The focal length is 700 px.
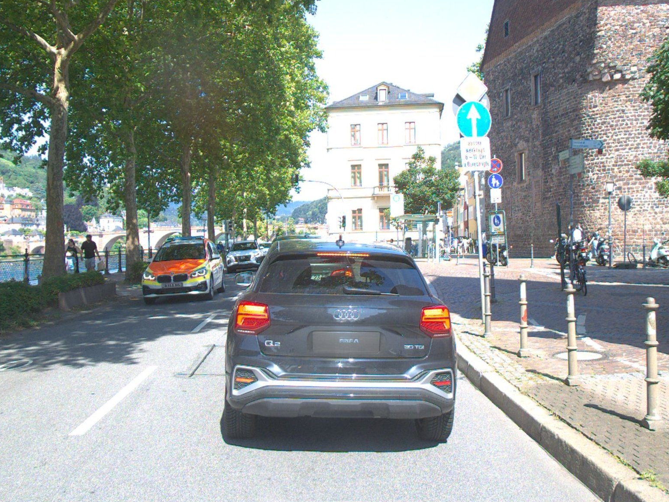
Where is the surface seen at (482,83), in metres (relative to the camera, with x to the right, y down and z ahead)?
(2.35, -2.54, 11.12)

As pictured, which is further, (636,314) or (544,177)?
(544,177)

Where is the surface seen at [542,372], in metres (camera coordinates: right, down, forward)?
(2.08, 1.16, 7.06)

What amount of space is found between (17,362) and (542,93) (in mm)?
41927

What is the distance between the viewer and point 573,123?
41.5 meters

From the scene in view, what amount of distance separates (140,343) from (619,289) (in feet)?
40.6

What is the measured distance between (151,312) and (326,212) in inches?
2095

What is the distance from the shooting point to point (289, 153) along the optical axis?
165 feet

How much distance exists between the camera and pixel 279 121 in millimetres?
34699

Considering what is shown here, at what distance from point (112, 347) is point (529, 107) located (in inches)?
1648

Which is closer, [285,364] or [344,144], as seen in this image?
[285,364]

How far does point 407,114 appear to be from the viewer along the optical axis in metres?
68.5

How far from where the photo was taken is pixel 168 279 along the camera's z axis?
60.1ft

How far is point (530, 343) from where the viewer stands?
29.1 ft

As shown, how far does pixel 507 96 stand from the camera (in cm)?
5178

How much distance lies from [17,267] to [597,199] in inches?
1208

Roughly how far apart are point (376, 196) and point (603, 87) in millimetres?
30804

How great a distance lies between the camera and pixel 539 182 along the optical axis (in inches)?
1821

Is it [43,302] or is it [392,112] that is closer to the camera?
[43,302]

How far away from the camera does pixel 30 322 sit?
44.3 ft

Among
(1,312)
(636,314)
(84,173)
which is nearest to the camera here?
(636,314)

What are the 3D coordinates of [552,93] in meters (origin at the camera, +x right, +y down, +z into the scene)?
(13.72, -9.48, 44.24)

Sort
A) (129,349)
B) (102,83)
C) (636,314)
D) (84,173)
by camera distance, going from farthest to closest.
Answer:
(84,173) > (102,83) > (636,314) > (129,349)
